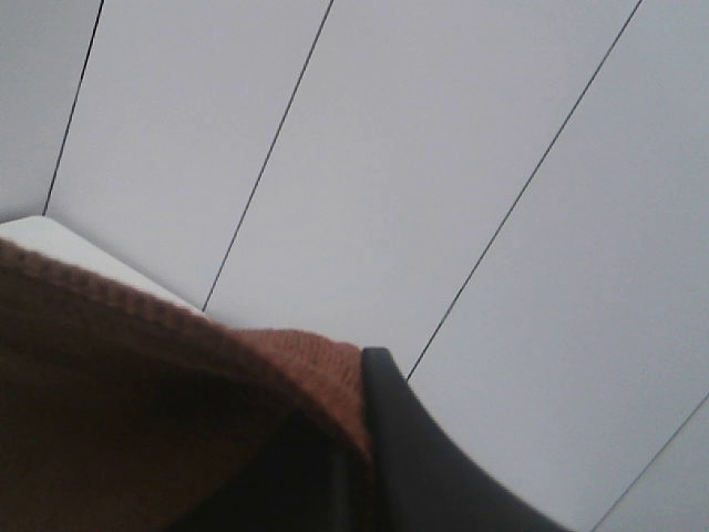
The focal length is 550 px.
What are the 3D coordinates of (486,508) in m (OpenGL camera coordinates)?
(0.015, -0.030, -0.065)

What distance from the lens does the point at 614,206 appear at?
2.521 ft

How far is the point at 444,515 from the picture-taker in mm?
63

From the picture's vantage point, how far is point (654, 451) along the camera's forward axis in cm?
86.6

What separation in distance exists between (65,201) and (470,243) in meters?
0.772

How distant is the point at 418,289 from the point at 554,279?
207 millimetres

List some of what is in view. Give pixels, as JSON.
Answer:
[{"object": "towel", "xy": [144, 409]}]

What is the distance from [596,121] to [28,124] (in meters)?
0.902

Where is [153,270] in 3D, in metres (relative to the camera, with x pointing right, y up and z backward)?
(-0.385, -0.046, -1.064)

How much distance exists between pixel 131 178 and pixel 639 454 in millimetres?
971

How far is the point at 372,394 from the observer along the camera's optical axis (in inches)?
3.77

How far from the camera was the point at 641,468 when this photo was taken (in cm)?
87.9

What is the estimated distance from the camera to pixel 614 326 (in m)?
0.820

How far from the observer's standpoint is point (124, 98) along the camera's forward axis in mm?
955

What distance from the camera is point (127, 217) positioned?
3.426ft

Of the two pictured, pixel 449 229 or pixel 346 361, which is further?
pixel 449 229

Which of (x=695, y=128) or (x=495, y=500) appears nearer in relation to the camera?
(x=495, y=500)
